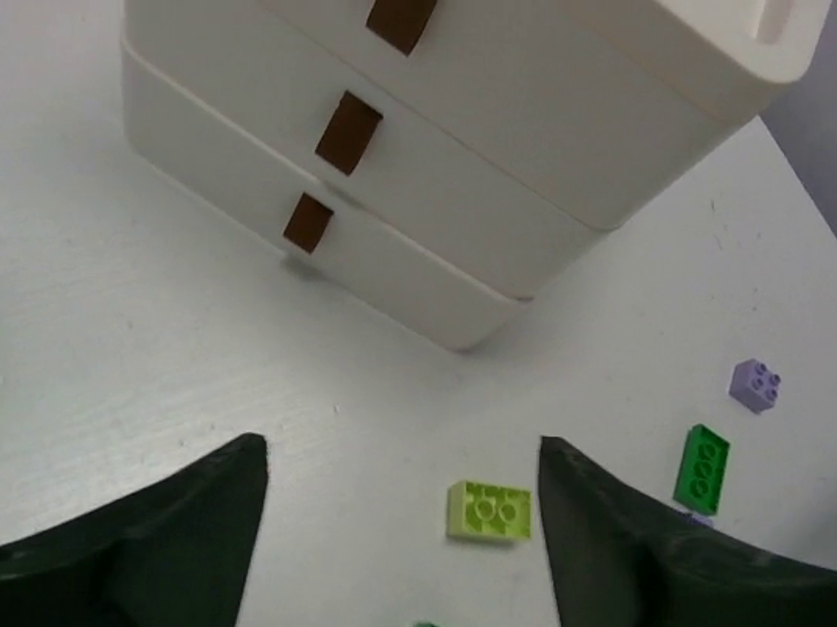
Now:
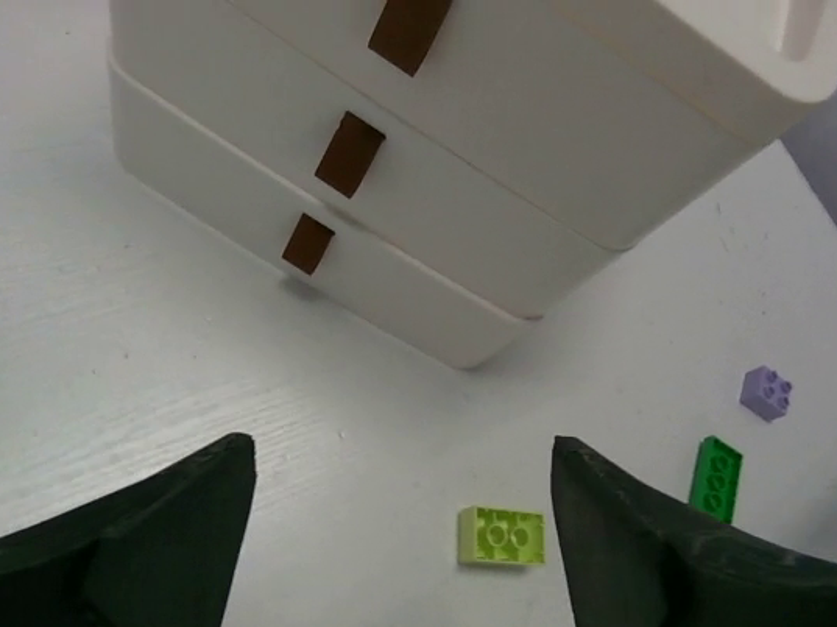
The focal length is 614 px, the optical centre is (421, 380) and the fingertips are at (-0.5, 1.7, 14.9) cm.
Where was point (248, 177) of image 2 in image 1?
[252, 156]
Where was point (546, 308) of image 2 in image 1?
[536, 289]
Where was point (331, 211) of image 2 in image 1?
[330, 190]
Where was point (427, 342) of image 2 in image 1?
[422, 323]
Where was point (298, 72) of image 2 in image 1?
[300, 51]
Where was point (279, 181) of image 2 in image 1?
[281, 160]
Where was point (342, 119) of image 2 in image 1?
[341, 98]
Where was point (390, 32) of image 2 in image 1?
[387, 10]
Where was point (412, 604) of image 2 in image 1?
[401, 573]
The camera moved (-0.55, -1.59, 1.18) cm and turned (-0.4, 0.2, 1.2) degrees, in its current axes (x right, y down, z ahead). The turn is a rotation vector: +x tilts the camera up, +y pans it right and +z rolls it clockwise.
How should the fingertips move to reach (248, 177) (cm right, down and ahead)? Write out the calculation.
In image 1: (252, 156)
Lens distortion: small
Corrected for the turn = (252, 156) rotated by (0.4, -0.2, -1.2) degrees = (245, 155)
Shift in y = 155 − 177 = -22 px
Pixels from centre = 155 − 380 = -225 px
Depth = (focal length × move down − pixels from centre × move ahead) / shift = (614 × (-1.59) − (-225) × 1.18) / (-22) = (-976.26 − (-265.5)) / (-22) = -710.76 / (-22) = 32.3 cm
Right of the camera ≈ -9.2 cm
Down from the camera ≈ -10.8 cm
From the fingertips = (right, down, depth) − fingertips = (-9.2, -10.8, 32.3) − (-0.5, 1.7, 14.9) = (-8.7, -12.5, 17.4) cm
Would the fingertips close on that exact spot? no
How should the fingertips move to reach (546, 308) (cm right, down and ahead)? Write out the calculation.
In image 1: (536, 289)
Lens distortion: small
Corrected for the turn = (536, 289) rotated by (0.4, -0.2, -1.2) degrees = (532, 282)
Shift in y = 282 − 308 = -26 px
Pixels from centre = 282 − 380 = -98 px
Depth = (focal length × move down − pixels from centre × move ahead) / shift = (614 × (-1.59) − (-98) × 1.18) / (-26) = (-976.26 − (-115.64)) / (-26) = -860.62 / (-26) = 33.1 cm
Right of the camera = (x − centre x) × depth / focal length = (546 − 421) × 33.1 / 614 = 6.7 cm
Down from the camera = (y − centre y) × depth / focal length = (308 − 380) × 33.1 / 614 = -3.9 cm
From the fingertips = (right, down, depth) − fingertips = (6.7, -3.9, 33.1) − (-0.5, 1.7, 14.9) = (7.2, -5.6, 18.2) cm
Would the fingertips close on that exact spot? no
